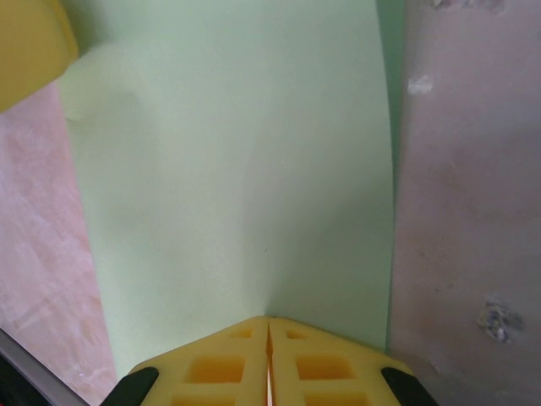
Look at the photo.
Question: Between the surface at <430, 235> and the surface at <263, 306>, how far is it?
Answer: I'd say 4.7 centimetres.

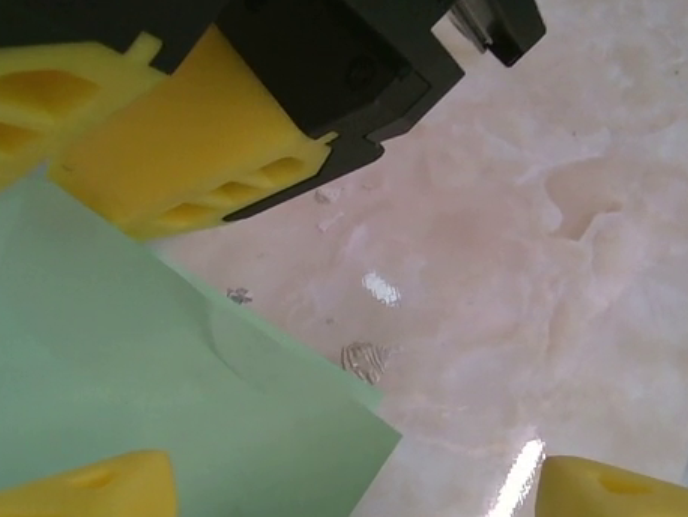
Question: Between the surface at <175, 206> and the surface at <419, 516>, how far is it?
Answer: I'd say 10.7 centimetres.

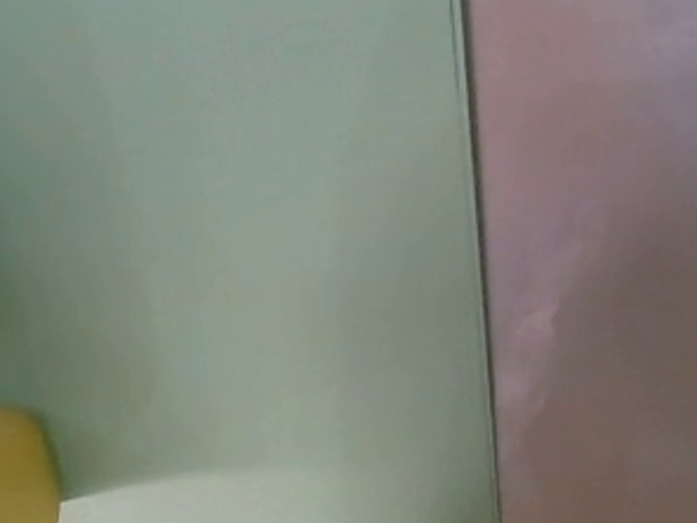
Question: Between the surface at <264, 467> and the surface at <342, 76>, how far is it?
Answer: I'd say 4.1 centimetres.

